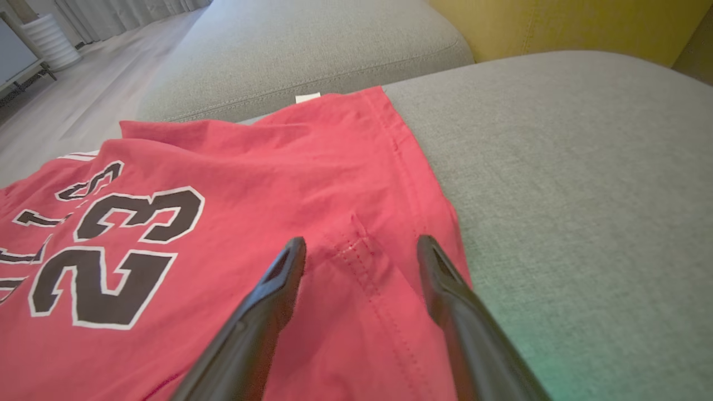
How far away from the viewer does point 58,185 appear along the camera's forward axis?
214mm

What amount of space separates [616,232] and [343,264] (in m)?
0.13

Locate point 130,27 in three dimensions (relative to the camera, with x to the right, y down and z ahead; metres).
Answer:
(-2.277, -1.971, 2.627)

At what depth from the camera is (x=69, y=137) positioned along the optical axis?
124.6cm

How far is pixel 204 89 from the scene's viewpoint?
0.39 metres

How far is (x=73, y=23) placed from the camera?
2.48m

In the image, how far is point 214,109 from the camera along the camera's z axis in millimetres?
385

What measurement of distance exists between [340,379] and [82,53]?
380.6 centimetres

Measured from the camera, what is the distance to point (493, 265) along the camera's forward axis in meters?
0.12

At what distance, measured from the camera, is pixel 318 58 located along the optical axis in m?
0.39

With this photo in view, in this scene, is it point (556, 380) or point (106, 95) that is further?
point (106, 95)

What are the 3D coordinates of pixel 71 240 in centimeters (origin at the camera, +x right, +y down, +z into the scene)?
(-17.3, 1.1, 15.9)

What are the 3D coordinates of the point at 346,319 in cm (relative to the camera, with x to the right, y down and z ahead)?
(-0.4, 3.9, 10.9)

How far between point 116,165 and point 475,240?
25.0cm

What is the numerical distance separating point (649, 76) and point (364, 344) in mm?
321

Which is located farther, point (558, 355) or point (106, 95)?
point (106, 95)

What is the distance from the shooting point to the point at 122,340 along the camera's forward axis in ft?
0.38

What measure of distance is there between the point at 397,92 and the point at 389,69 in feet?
0.55

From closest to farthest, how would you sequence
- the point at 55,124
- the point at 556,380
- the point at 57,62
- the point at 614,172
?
the point at 556,380 → the point at 614,172 → the point at 55,124 → the point at 57,62

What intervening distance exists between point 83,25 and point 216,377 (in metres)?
4.13

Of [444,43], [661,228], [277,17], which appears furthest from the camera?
[277,17]

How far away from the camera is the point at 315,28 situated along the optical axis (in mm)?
429

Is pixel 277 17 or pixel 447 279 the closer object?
pixel 447 279
